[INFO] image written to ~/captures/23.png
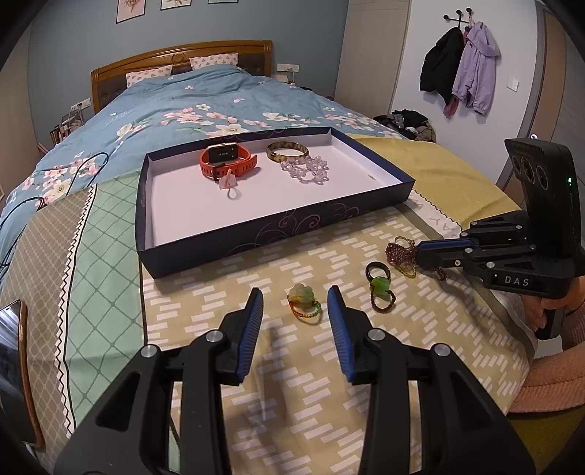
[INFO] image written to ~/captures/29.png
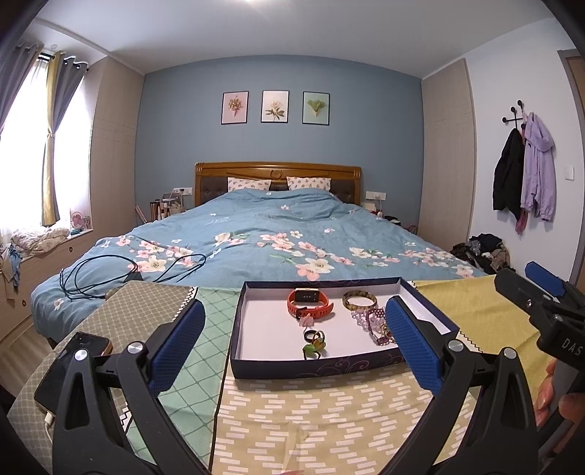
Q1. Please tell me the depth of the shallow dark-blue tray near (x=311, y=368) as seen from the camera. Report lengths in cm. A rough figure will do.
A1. 21 centimetres.

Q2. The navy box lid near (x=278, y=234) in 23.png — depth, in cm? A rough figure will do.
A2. 19 centimetres.

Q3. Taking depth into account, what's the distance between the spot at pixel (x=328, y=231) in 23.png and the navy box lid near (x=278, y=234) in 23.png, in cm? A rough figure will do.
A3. 5 centimetres.

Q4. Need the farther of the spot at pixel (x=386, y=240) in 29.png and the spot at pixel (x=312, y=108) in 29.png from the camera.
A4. The spot at pixel (x=312, y=108) in 29.png.

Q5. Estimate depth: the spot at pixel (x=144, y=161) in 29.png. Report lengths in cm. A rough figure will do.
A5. 224 centimetres.

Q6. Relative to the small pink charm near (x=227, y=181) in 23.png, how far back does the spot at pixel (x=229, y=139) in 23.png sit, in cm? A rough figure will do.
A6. 5 centimetres.

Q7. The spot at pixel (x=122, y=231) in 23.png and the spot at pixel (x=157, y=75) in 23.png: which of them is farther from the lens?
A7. The spot at pixel (x=157, y=75) in 23.png.

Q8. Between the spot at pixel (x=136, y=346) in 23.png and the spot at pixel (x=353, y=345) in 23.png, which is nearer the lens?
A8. The spot at pixel (x=353, y=345) in 23.png.

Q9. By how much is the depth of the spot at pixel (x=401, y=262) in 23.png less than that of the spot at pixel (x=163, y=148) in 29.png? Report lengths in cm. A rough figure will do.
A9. 203 centimetres.

